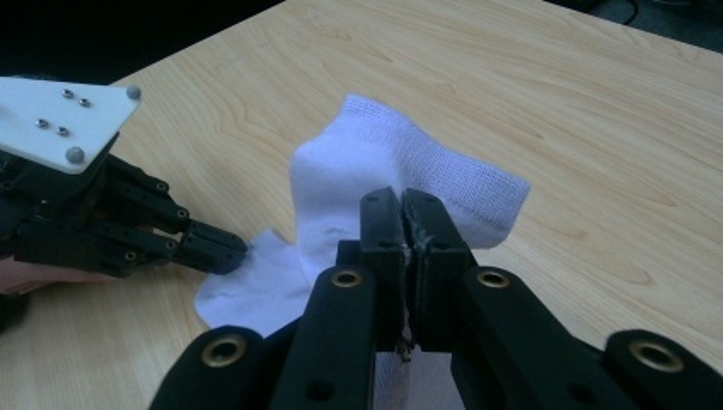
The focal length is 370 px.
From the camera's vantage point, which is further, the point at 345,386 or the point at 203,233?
the point at 203,233

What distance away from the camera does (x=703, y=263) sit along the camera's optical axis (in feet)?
0.718

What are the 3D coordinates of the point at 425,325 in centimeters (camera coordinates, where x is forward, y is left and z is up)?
(7.8, -1.4, -2.5)

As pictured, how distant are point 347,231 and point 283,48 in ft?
1.282

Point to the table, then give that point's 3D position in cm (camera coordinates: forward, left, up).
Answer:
(271, 147), at (33.3, 7.9, 5.2)

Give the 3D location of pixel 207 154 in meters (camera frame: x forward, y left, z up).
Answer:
(0.339, 0.140, 0.047)

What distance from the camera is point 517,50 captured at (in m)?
0.374

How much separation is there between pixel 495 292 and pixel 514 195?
0.160 ft

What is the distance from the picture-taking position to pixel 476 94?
1.115 ft

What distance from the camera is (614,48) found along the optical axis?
1.166ft

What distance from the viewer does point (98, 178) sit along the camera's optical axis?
8.09 inches

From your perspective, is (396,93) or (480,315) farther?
(396,93)

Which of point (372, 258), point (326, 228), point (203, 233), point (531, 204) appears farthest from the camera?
point (531, 204)

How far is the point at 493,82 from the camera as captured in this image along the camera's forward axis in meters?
0.347

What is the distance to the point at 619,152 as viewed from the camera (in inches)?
10.93

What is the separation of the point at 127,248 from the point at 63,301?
108 mm

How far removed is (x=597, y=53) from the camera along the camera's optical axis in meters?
0.354

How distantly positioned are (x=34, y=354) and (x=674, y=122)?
19.29 inches
